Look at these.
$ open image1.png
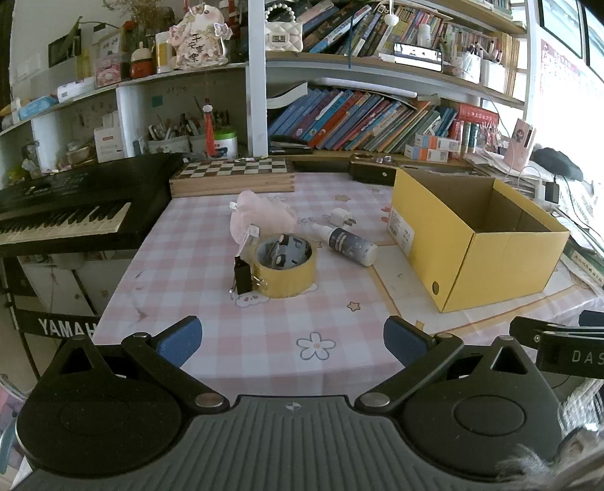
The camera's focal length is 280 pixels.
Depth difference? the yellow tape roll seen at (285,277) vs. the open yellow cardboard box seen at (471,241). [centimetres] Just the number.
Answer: 7.8
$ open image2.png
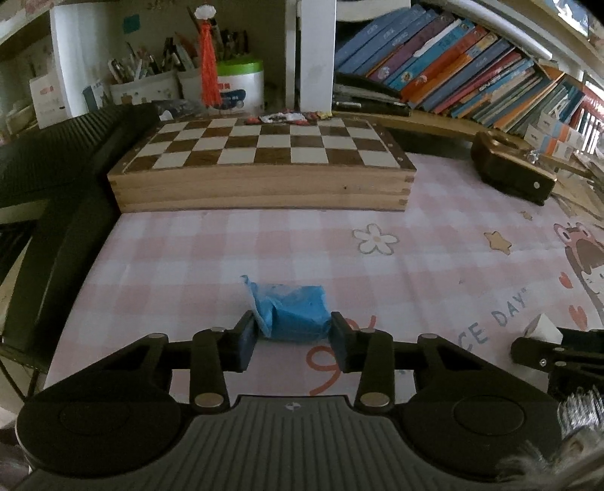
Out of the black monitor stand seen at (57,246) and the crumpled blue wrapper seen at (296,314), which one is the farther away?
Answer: black monitor stand
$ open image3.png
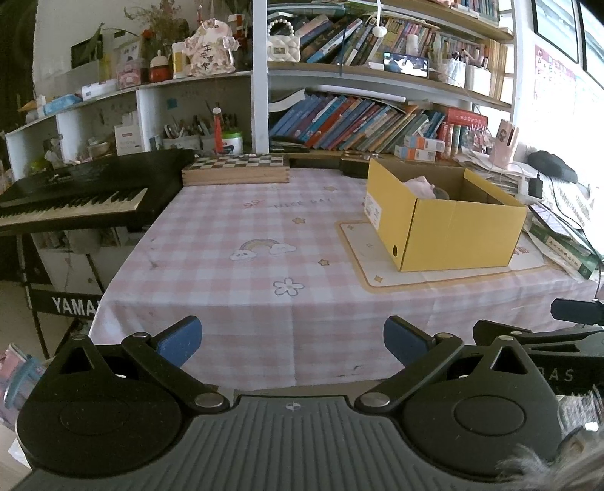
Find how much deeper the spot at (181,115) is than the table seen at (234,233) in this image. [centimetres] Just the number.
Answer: 47.6
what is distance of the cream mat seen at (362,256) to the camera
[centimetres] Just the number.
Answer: 43.2
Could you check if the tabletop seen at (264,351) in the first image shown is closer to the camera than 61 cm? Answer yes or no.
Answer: Yes
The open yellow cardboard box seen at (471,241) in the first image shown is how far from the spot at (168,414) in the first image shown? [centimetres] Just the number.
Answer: 30.0
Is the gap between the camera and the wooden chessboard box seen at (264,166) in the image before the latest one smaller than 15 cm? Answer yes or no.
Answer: No
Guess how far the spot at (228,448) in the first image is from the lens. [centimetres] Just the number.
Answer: 4.4
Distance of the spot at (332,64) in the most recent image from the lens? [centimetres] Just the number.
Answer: 69.2
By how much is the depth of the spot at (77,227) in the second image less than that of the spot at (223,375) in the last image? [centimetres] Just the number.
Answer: 21.4
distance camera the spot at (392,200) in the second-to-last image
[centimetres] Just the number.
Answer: 24.5
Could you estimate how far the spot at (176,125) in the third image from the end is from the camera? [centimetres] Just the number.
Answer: 84.5
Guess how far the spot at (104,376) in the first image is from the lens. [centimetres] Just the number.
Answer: 5.9
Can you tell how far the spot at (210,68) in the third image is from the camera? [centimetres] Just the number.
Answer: 65.5
